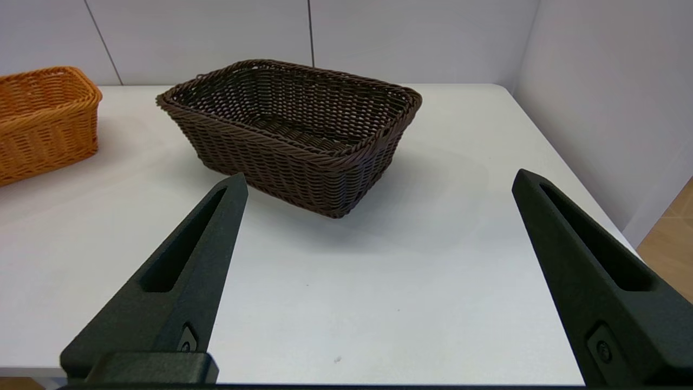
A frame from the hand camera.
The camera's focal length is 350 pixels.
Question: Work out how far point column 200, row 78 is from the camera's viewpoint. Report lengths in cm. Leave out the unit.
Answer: 47.1

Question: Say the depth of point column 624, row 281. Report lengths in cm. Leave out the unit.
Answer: 8.3

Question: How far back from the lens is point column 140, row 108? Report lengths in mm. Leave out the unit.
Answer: 662

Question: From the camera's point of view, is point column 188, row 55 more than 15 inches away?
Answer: yes

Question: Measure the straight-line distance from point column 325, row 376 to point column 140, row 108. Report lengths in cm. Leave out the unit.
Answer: 62.9

